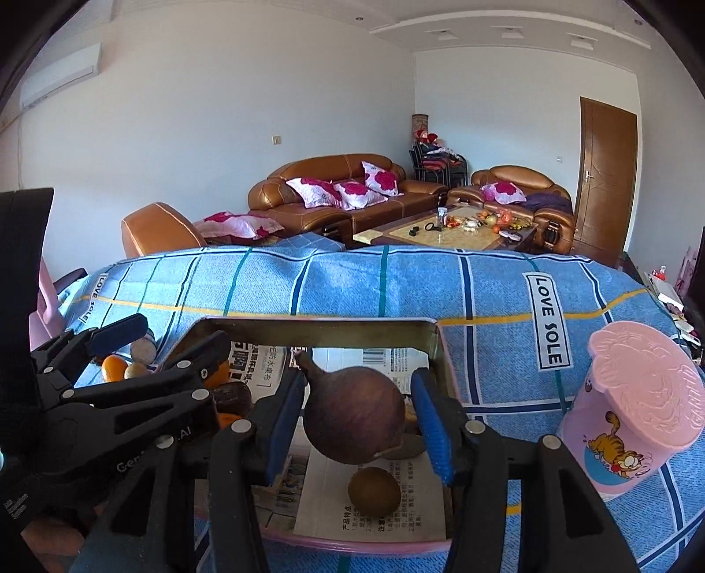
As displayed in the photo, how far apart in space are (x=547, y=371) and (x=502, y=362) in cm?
4.3

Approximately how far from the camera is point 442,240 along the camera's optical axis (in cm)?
134.8

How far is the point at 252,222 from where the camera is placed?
1.374 metres

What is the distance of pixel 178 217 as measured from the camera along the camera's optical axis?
985 mm

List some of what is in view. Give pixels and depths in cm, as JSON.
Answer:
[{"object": "coffee table", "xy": [445, 234], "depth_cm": 142.2}]

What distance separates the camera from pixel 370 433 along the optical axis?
9.0cm

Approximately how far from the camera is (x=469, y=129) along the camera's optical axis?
3.077 metres

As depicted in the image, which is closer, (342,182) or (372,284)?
(372,284)

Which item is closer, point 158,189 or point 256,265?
point 256,265

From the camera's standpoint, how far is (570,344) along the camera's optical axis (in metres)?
0.181

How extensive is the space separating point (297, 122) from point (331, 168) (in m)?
0.638

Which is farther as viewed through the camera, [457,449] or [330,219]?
[330,219]

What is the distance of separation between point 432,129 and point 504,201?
186.5cm

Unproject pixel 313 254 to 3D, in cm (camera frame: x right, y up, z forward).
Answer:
(-4.5, 5.2, 28.5)

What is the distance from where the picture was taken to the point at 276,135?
7.239 feet

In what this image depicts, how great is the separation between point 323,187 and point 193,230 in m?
1.358

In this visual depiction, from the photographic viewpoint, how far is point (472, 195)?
2710 millimetres

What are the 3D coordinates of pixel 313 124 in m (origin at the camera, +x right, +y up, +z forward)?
(-0.448, 1.926, 2.435)
